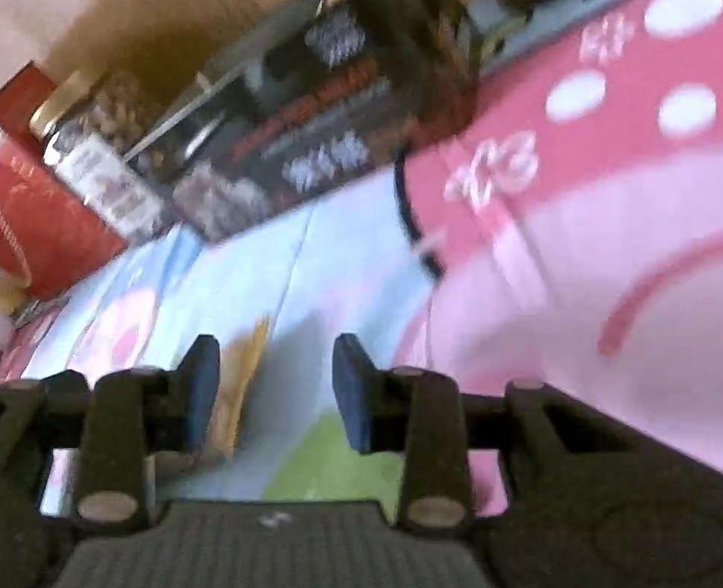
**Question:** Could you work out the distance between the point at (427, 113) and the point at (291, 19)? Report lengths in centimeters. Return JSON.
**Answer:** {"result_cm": 15.8}

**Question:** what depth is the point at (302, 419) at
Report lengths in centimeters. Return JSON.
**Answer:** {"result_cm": 19.4}

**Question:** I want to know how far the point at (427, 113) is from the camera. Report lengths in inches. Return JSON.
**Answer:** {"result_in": 9.4}

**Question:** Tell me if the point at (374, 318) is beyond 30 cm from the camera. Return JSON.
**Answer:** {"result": false}

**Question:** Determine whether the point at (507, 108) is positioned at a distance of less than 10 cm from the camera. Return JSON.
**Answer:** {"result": false}

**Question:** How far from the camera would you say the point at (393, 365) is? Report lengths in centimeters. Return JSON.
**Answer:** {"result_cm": 18.4}

